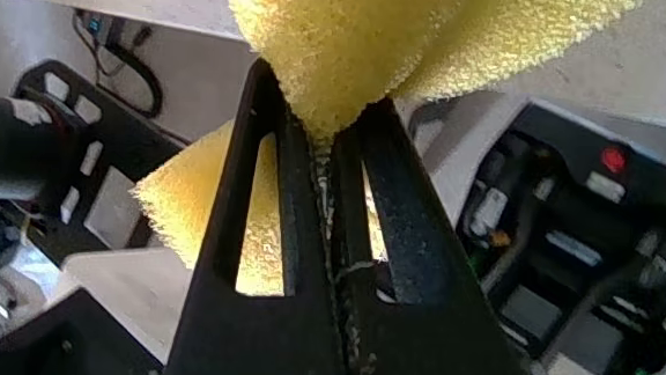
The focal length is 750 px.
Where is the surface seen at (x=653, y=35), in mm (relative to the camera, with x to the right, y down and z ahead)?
(140, -68, 339)

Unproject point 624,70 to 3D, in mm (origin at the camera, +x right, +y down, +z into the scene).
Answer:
(131, -55, 351)

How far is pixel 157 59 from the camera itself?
6.095 feet

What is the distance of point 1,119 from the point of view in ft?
1.875

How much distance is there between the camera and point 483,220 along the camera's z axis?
3.865ft

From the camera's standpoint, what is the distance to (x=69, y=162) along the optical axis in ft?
2.064

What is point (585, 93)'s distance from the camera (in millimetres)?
364

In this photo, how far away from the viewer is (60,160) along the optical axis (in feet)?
2.038

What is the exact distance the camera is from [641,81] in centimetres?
34.9

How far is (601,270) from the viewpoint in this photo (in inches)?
42.04

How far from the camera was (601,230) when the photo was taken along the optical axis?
107.8 centimetres

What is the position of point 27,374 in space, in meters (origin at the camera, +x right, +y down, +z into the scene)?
(-0.127, 0.077, 0.305)
